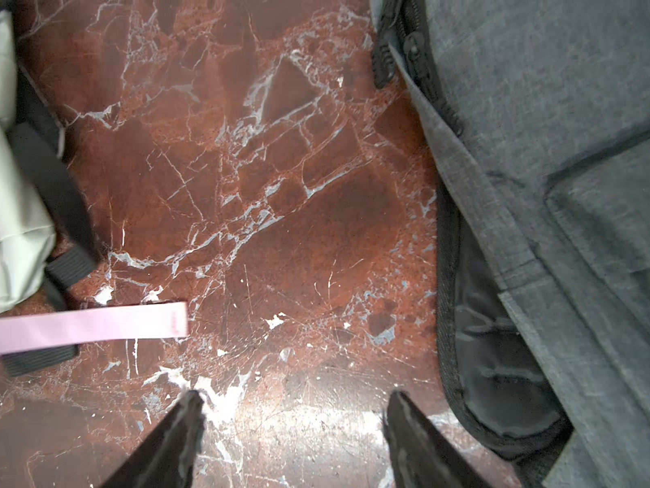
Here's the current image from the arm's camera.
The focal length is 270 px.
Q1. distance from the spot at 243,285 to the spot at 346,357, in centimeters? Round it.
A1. 9 cm.

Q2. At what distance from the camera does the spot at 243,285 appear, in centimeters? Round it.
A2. 20 cm.

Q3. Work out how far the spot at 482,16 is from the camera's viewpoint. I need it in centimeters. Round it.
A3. 15 cm.

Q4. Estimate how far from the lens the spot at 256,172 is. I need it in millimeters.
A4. 201 mm.

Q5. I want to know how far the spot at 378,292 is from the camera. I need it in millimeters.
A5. 190 mm.

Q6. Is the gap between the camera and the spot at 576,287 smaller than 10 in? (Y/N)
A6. Y.

